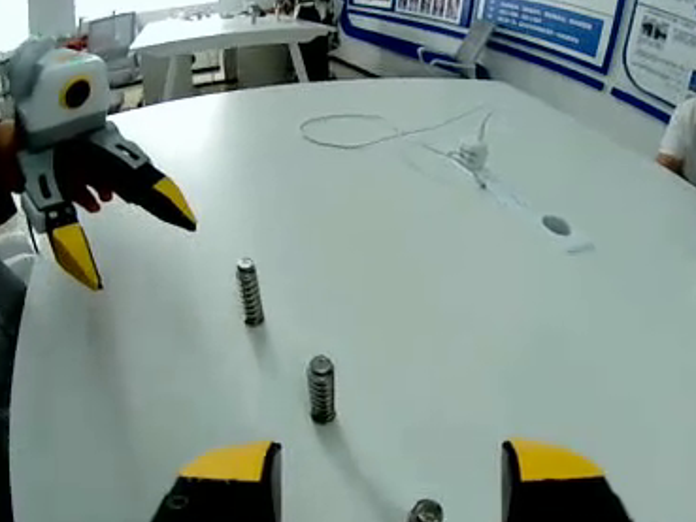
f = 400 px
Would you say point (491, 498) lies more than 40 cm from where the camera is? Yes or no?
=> no
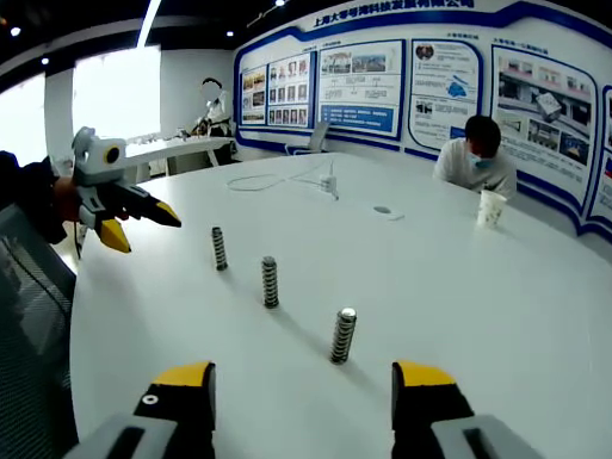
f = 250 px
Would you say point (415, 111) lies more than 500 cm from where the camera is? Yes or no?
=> no
